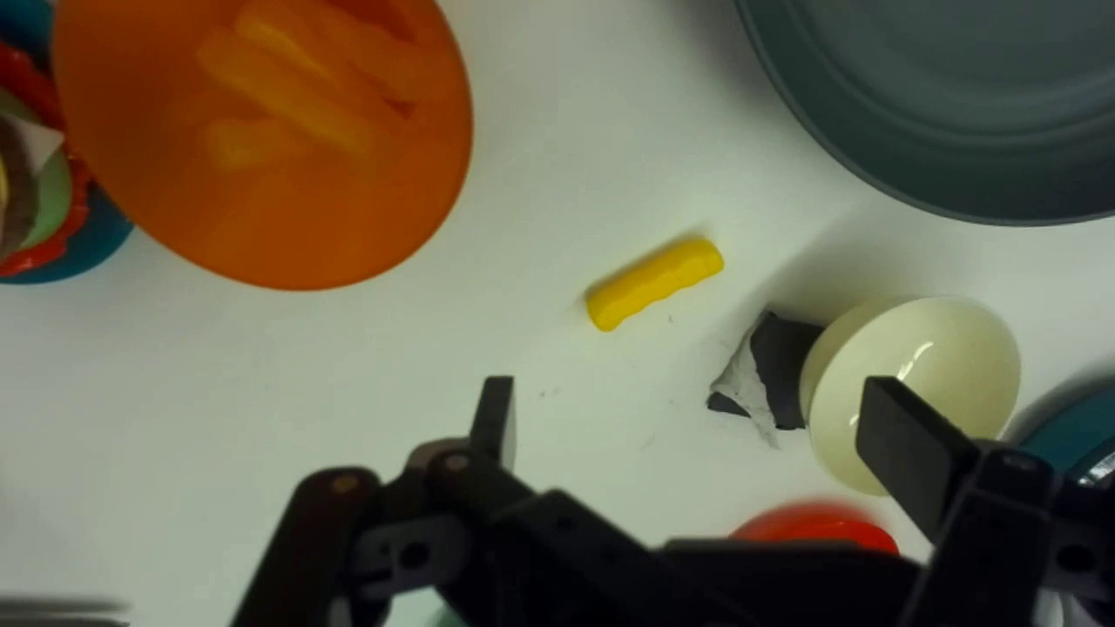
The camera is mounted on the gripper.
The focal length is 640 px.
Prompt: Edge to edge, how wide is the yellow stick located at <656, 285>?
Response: 16 millimetres

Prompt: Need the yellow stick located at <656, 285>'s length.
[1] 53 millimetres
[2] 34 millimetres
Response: [1]

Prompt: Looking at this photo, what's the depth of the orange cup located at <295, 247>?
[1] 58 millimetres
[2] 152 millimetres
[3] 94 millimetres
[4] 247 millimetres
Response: [2]

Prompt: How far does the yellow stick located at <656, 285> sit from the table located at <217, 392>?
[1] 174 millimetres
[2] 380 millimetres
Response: [1]

